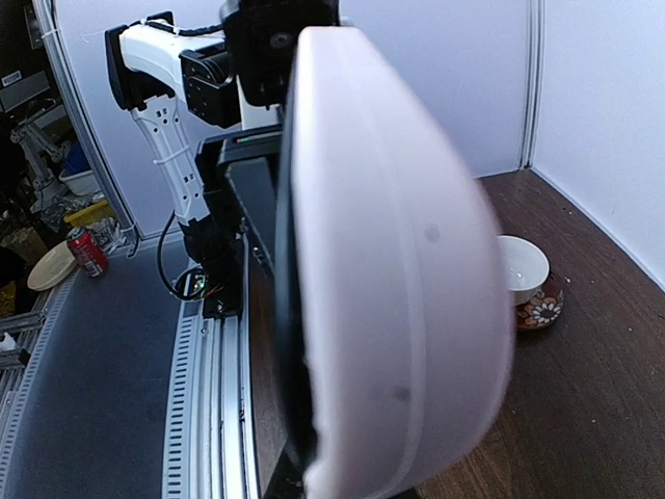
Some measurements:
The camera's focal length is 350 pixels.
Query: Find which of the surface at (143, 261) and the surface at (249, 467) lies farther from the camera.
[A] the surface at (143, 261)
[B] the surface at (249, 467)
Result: A
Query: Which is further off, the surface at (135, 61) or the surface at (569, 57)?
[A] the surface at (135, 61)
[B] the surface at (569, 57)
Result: B
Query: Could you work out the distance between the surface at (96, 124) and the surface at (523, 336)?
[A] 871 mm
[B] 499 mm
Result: A
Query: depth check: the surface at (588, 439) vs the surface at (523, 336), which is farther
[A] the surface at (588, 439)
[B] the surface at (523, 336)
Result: B
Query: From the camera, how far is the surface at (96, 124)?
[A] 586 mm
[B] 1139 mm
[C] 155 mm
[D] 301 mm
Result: A
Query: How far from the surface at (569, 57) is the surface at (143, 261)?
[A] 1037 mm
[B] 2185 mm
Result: A
